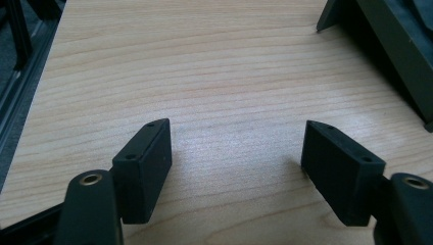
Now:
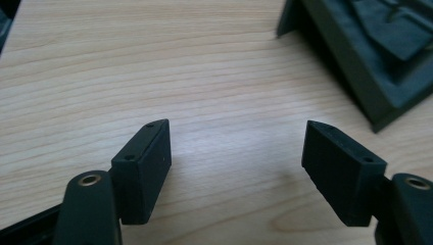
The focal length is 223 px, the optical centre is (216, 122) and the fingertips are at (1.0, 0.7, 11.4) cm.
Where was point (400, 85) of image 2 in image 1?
out of view
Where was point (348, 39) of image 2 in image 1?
[405, 30]
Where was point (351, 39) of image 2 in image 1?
[408, 31]
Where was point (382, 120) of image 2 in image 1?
out of view
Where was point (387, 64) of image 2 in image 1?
out of view
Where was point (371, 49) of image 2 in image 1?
[427, 41]
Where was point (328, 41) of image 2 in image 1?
[377, 34]
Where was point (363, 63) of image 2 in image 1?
[421, 56]
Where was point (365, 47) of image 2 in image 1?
[421, 39]
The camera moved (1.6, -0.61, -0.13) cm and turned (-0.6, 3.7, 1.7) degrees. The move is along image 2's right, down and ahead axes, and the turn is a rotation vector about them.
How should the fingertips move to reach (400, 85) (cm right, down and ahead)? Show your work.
In image 1: out of view, so can't triangulate
Depth by eye: about 11.9 cm
Right of the camera = (x - centre x) * depth / focal length = (400 - 216) * 11.9 / 223 = 9.8 cm
Down from the camera = (y - centre y) * depth / focal length = (85 - 122) * 11.9 / 223 = -2.0 cm
From the fingertips = (right, down, depth) - fingertips = (9.8, -2.0, 11.9) - (1.0, 0.7, 11.4) = (8.8, -2.7, 0.5) cm
Between the fingers? no
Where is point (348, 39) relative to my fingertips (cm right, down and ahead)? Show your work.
In image 1: (405, 30)
Lens distortion: small
Corrected for the turn = (405, 30) rotated by (0.6, -3.7, -1.7) degrees = (380, 27)
Parallax in x = 380 - 348 = 32 px
Pixels from centre = 380 - 216 = 164 px
Depth = (focal length * move right - pixels from centre * move ahead) / parallax = (223 * 1.6 - 164 * (-0.13)) / 32 = (356.8 - (-21.32)) / 32 = 378.12 / 32 = 11.8 cm
Right of the camera: about 7.1 cm
Down from the camera: about -4.5 cm
From the fingertips = (right, down, depth) - fingertips = (7.1, -4.5, 11.8) - (1.0, 0.7, 11.4) = (6.1, -5.2, 0.4) cm
Between the fingers? no
